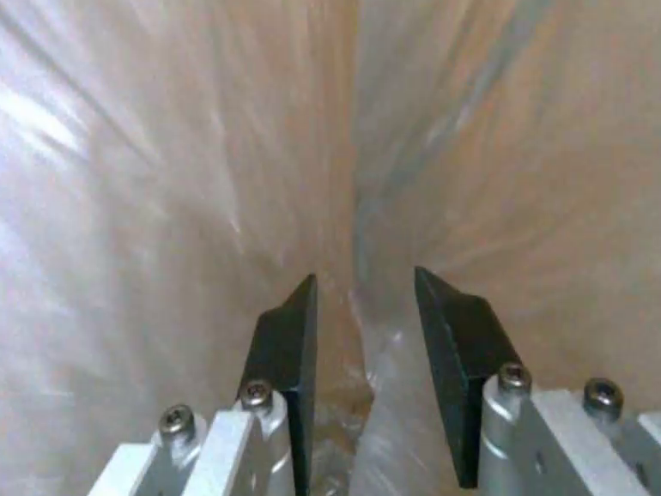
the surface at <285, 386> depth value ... 8.8 cm.
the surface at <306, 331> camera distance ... 10.7 cm.
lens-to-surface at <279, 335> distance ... 10.3 cm.
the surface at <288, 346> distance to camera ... 9.9 cm.
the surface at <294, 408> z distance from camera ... 8.7 cm.
